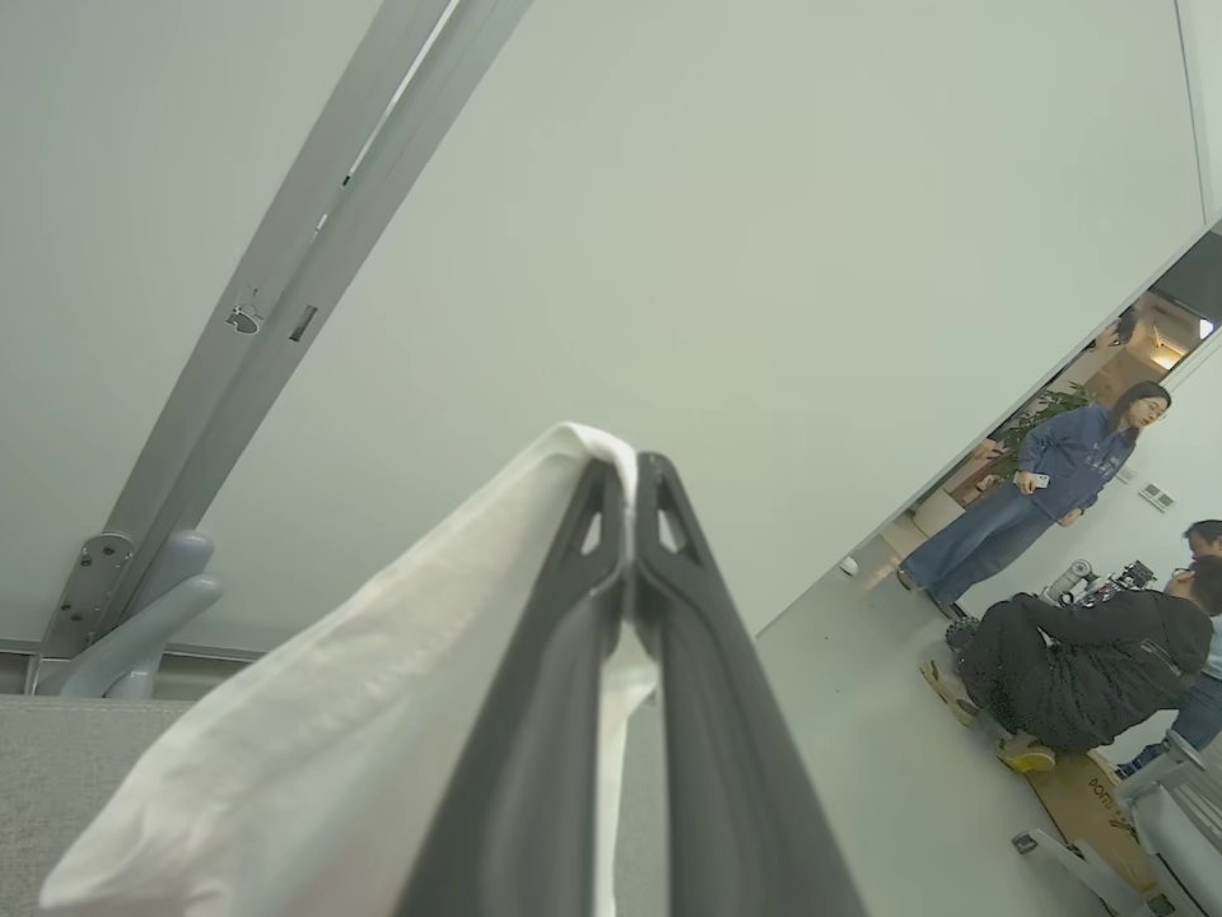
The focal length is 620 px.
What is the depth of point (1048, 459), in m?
3.191
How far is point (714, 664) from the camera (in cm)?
7.0
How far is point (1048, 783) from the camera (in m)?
2.257
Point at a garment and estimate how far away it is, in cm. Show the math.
Position in the image: (1122, 664)
Edge pixels: (1085, 609), (1089, 748)
Apparent span = sqrt((1089 - 1085)^2 + (748 - 609)^2) = 139 px
Physical span ≈ 50.7 cm
Distance = focal length * physical span / apparent span = 620 * 50.7 / 139 = 226.1 cm
